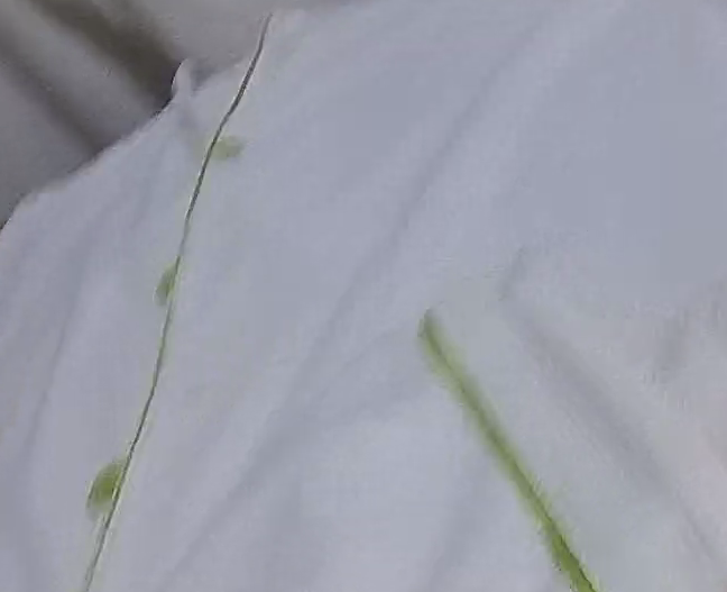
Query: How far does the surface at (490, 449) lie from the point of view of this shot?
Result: It's about 18 cm away.
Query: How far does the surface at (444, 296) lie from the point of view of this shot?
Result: It's about 23 cm away.
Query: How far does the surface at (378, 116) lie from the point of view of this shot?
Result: It's about 37 cm away.
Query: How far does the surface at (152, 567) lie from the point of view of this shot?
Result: It's about 22 cm away.
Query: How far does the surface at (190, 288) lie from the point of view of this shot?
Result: It's about 34 cm away.
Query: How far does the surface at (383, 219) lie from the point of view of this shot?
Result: It's about 29 cm away.
